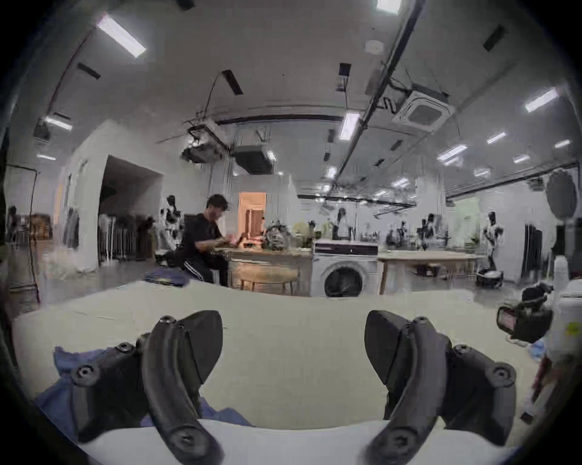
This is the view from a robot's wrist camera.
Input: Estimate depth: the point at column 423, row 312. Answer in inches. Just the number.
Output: 24.5
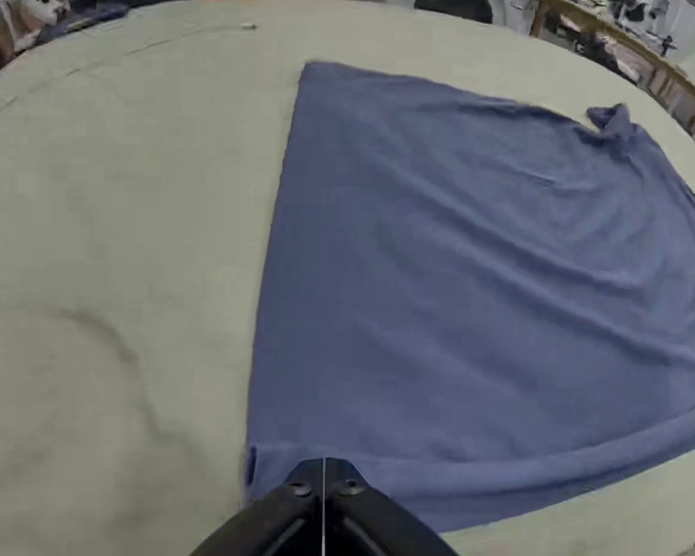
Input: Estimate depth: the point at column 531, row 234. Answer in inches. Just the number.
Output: 10.2
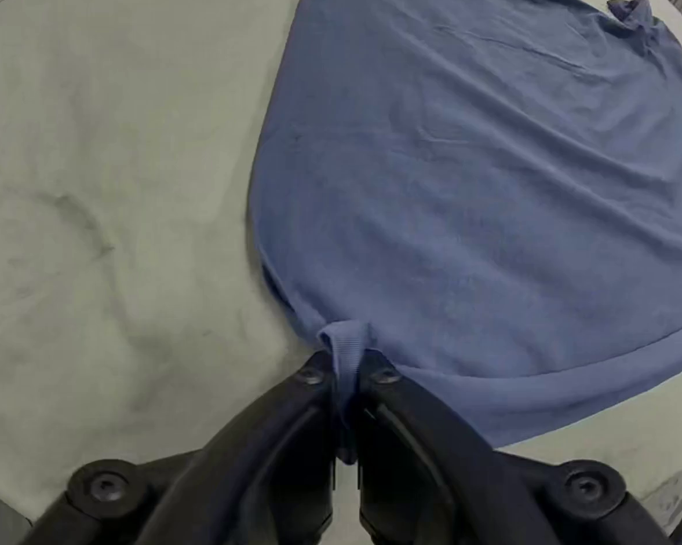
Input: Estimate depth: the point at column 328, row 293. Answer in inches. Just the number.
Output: 6.3
